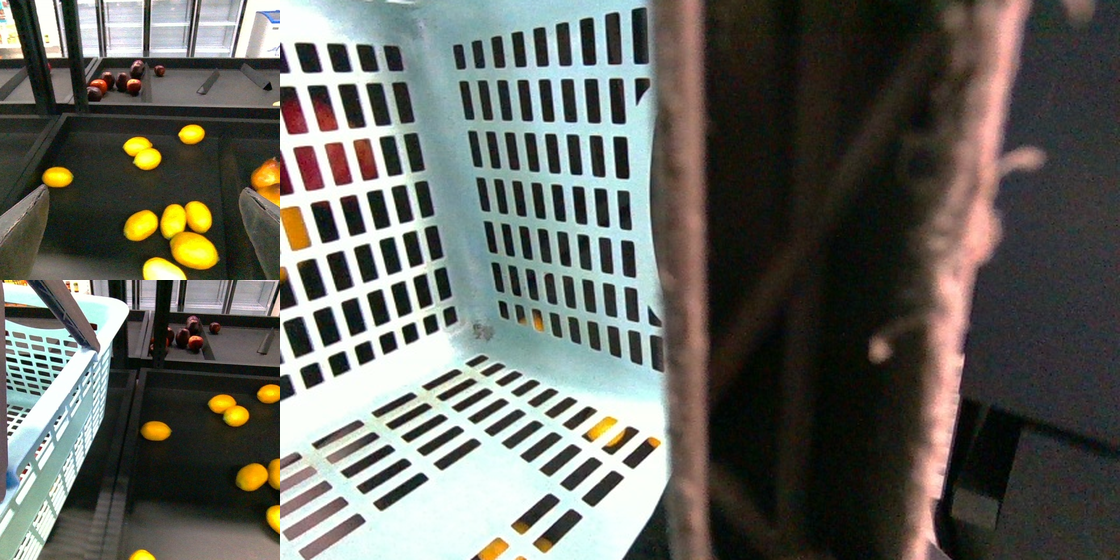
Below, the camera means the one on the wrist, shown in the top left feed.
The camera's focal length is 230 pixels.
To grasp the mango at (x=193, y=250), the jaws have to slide right.
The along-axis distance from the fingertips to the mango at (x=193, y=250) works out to 21 cm.
